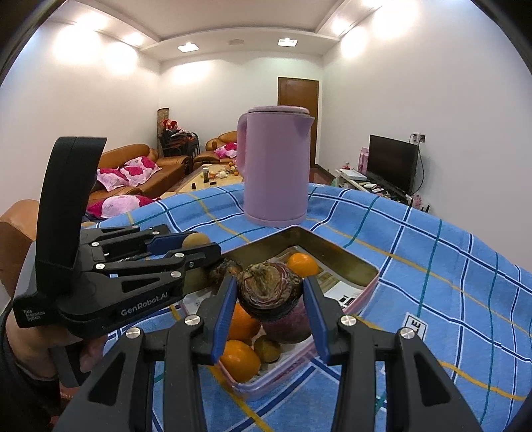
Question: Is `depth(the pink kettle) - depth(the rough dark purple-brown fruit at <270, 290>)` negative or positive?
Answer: positive

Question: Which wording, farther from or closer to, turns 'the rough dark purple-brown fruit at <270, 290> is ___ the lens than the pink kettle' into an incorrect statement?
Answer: farther from

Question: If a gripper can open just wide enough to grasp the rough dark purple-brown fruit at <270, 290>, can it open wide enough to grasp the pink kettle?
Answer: no

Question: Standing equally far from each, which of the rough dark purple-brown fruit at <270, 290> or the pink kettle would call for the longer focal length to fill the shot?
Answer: the rough dark purple-brown fruit

